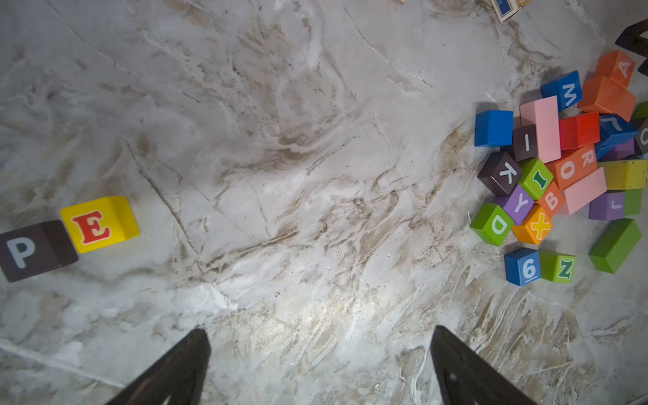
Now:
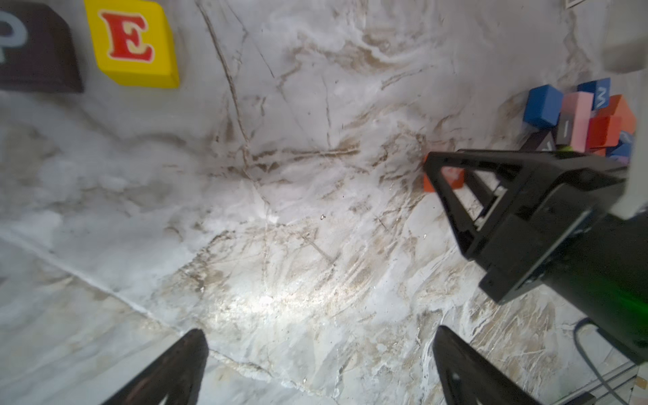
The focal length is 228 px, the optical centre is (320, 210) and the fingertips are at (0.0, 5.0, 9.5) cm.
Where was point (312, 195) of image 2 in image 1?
[263, 279]
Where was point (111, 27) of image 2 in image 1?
[80, 225]
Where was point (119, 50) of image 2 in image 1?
[88, 237]
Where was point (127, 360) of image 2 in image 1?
out of view
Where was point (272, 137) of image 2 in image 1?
[218, 245]
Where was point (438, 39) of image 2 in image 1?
[354, 112]
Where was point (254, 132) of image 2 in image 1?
[203, 246]
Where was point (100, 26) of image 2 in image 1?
[74, 227]
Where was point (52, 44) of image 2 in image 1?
[49, 244]
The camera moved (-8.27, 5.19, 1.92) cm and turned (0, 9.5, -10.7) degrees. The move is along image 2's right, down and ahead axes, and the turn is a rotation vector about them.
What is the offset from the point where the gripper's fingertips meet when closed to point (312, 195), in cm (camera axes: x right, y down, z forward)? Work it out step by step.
In image 1: (263, 279)
Lens distortion: small
With the camera's turn undone = (263, 279) rotated by (0, -9.5, 10.7) degrees = (208, 267)
Disparity in x = 208 - 312 = -104 px
Pixels from centre = 208 - 320 = -112 px
Depth = (focal length · move right - pixels from centre · move ahead) / disparity = (228 · (-8.27) - (-112) · 1.92) / (-104) = (-1885.56 - (-215.04)) / (-104) = -1670.52 / (-104) = 16.1 cm
Right of the camera = (x - centre x) · depth / focal length = (312 - 320) · 16.1 / 228 = -0.6 cm
Down from the camera = (y - centre y) · depth / focal length = (195 - 210) · 16.1 / 228 = -1.1 cm
From the fingertips = (right, down, depth) - fingertips = (-0.6, -1.1, 16.1) - (0.0, 5.0, 9.5) = (-0.6, -6.1, 6.6) cm
If I closed now, would that point be between the fingertips? no
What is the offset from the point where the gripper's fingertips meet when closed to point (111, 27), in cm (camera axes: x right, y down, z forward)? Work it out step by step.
In image 1: (80, 225)
Lens distortion: small, but non-square pixels can throw off triangulation
Estimated depth ≈ 9.8 cm
Right of the camera ≈ -9.0 cm
Down from the camera ≈ -7.4 cm
From the fingertips = (right, down, depth) - fingertips = (-9.0, -7.4, 9.8) - (0.0, 5.0, 9.5) = (-9.0, -12.4, 0.3) cm
If I closed now, would that point be between the fingertips? no
